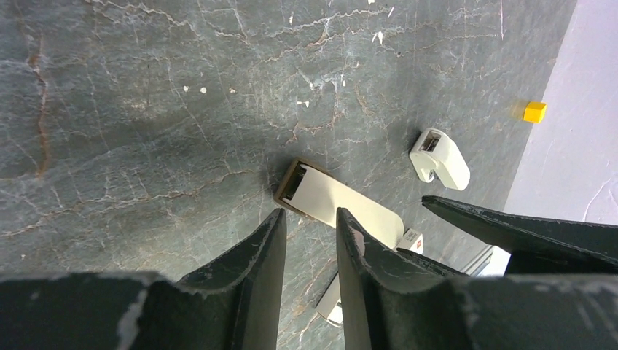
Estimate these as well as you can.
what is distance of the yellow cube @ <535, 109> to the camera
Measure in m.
0.531 metres.
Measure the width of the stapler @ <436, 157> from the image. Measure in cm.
4.2 centimetres.
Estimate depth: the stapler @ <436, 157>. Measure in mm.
260 millimetres.
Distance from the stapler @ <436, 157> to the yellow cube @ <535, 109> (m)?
0.399 metres.
